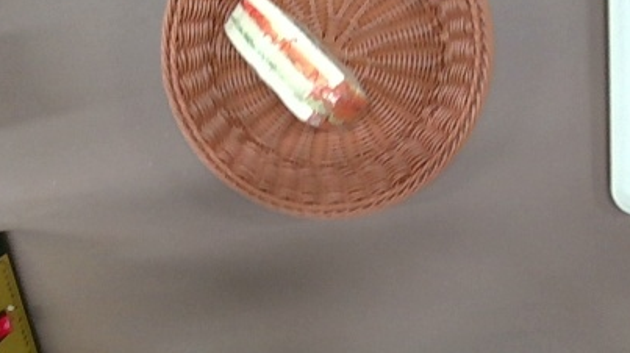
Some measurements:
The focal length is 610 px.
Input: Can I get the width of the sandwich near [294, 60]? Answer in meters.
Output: 0.052 m
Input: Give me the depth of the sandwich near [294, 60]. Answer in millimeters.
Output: 491 mm
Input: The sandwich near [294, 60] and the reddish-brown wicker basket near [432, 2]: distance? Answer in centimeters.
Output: 15.6 cm
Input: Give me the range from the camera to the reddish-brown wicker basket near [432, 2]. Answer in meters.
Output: 0.556 m
